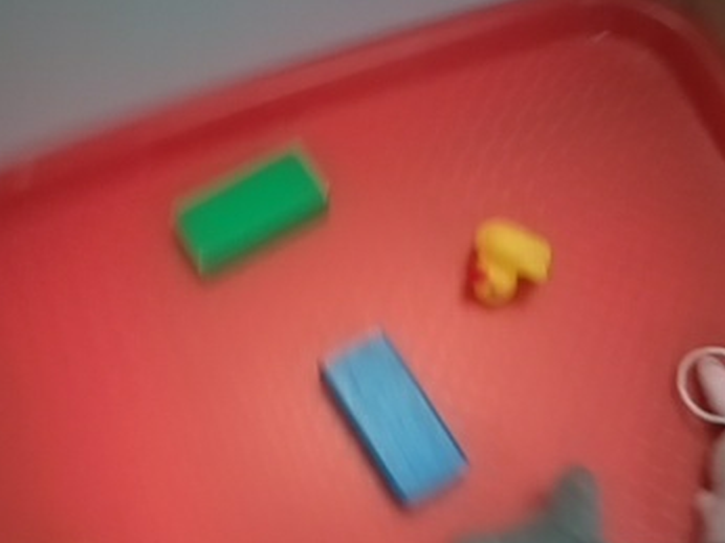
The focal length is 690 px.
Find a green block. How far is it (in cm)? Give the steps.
Location: (277, 196)
Edges: (185, 244), (315, 175)
Apparent size = sqrt((315 - 185)^2 + (244 - 175)^2) = 147 px
Actual size: about 6.6 cm
Depth = focal length * actual size / apparent size = 690 * 6.6 / 147 = 31.0 cm
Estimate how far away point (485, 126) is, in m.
0.326
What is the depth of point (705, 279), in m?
0.310
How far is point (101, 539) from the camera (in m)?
0.286
